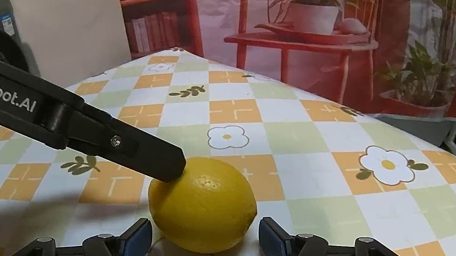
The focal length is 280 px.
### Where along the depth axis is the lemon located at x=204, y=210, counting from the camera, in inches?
I'd estimate 4.8 in.

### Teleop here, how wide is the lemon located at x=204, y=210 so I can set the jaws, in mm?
Around 49 mm across.

